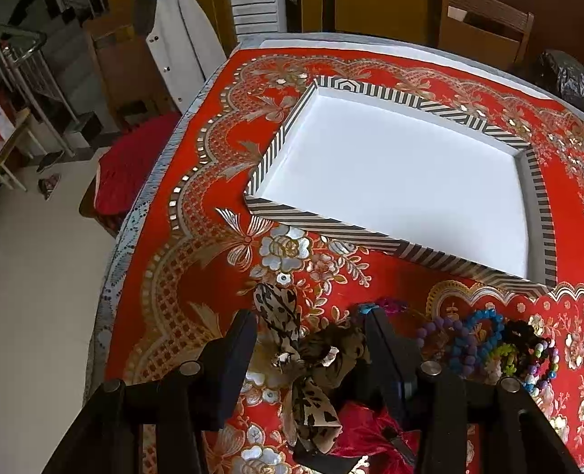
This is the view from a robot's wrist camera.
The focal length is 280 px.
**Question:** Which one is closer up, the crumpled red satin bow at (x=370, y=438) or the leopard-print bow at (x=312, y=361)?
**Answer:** the crumpled red satin bow

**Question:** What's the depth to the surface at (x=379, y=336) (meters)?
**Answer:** 0.090m

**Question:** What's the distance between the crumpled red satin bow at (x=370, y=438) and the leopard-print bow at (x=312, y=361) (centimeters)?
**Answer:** 7.4cm

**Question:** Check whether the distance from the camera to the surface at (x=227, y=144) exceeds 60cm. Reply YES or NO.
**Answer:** NO

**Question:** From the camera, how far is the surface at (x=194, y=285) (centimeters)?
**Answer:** 25.1cm

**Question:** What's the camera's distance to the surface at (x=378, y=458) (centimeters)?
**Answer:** 16.6cm

